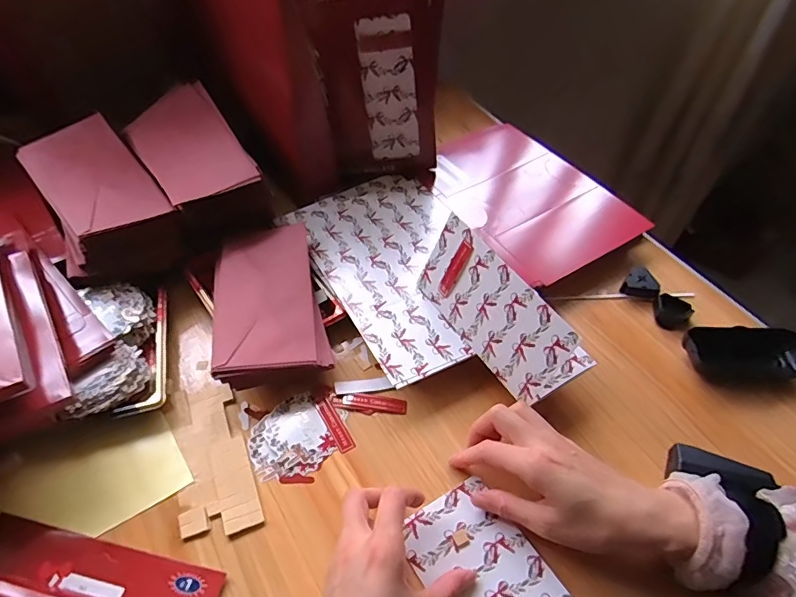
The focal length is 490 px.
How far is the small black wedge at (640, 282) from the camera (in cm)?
53.6
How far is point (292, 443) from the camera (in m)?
0.428
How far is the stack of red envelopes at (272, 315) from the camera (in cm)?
48.9
